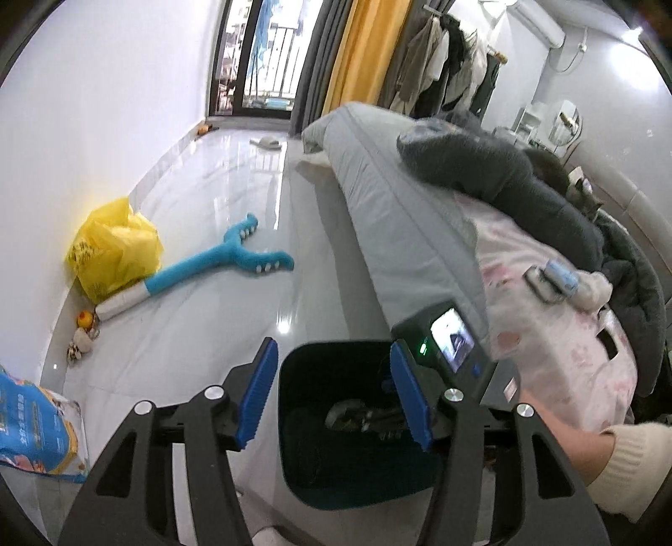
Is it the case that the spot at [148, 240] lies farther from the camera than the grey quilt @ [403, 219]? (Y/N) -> Y
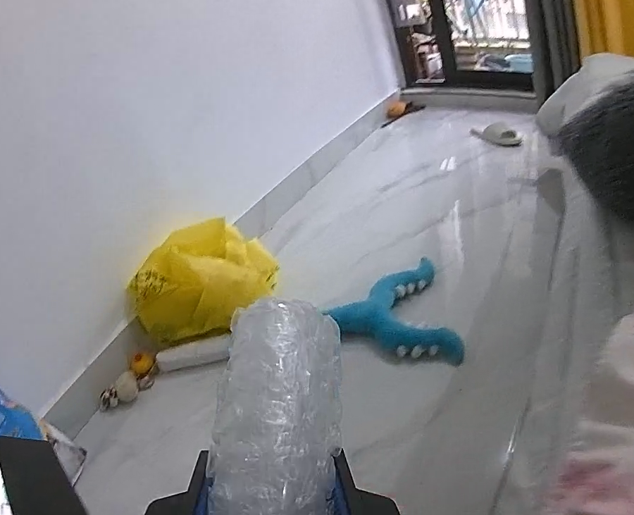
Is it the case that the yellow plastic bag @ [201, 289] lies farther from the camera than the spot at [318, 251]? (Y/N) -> N
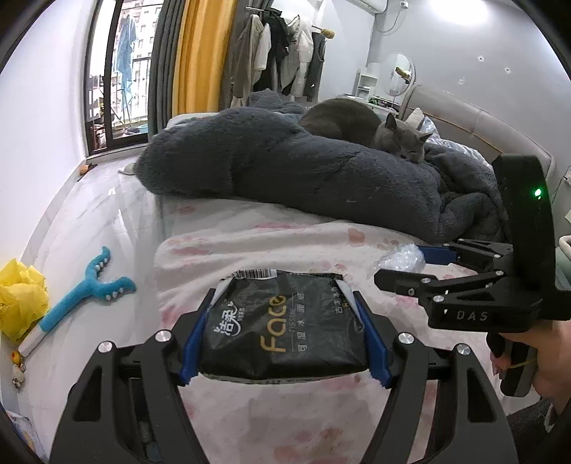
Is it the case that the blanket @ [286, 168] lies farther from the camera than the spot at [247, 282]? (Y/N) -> Y
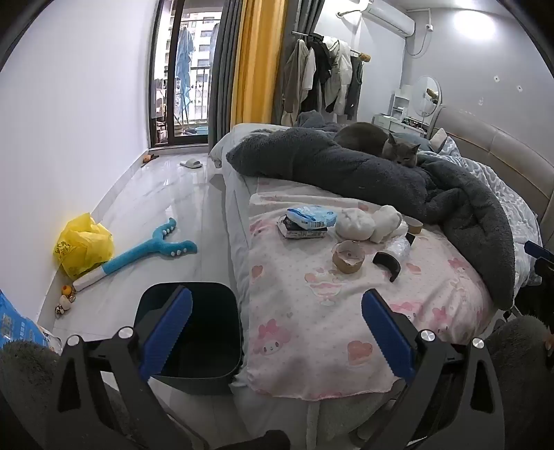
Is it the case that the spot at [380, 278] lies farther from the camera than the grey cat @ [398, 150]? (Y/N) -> N
